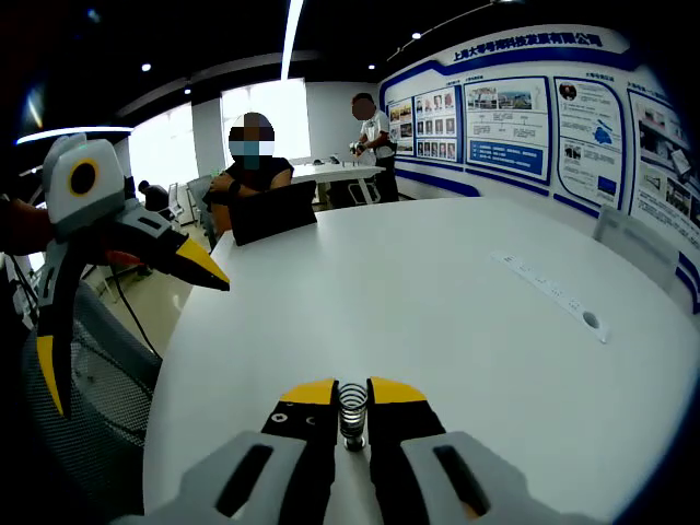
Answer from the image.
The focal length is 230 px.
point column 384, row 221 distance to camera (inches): 24
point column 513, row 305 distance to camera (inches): 11
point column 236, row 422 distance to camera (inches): 6
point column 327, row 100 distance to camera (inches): 145
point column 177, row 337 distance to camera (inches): 10
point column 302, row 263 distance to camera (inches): 17
